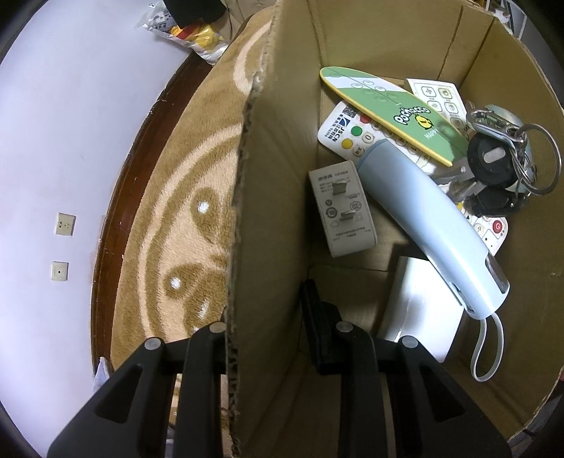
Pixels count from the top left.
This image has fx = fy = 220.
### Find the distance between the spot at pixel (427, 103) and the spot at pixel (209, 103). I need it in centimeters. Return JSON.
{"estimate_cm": 21.7}

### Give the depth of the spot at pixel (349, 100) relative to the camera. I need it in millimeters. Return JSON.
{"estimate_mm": 115}

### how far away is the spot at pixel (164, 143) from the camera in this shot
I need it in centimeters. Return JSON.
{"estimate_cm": 82.7}

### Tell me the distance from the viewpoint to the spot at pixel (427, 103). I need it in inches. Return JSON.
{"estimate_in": 4.4}

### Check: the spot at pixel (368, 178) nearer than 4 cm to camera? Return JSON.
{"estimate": false}

